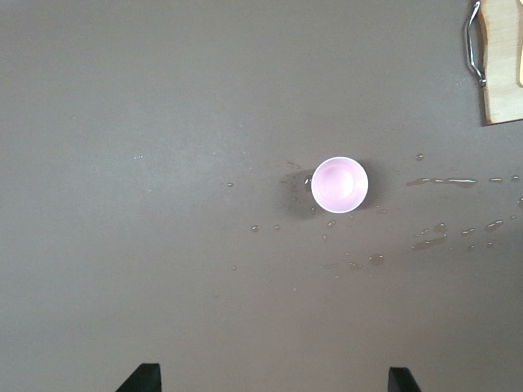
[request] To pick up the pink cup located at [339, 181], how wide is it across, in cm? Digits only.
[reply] 8.4
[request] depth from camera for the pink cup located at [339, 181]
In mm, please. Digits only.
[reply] 592
